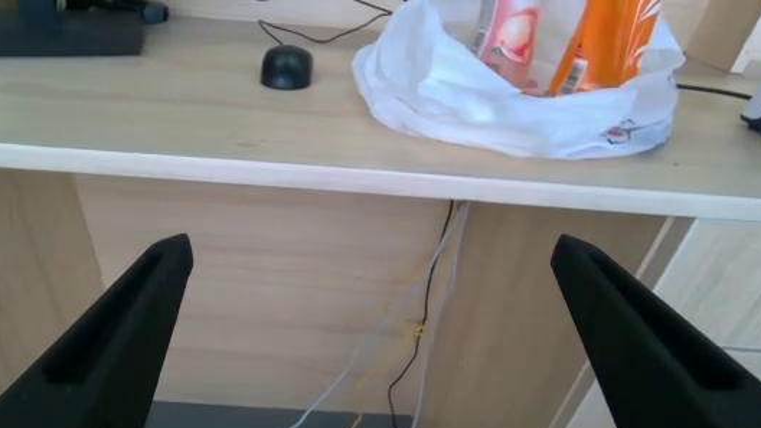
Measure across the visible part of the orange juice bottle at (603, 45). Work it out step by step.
Actual size ≈ 5.9 cm
Edges: (577, 33), (638, 61)
Apparent size = √((638 - 577)² + (61 - 33)²) = 67 px
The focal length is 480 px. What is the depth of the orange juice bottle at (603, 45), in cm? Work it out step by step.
Depth = focal length × actual size / apparent size = 480 × 5.9 / 67 = 42.3 cm
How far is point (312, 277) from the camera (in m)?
1.024
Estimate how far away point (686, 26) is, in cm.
74.8
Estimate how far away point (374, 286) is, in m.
1.032
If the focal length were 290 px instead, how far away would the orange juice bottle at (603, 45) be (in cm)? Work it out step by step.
Depth = focal length × actual size / apparent size = 290 × 5.9 / 67 = 25.5 cm
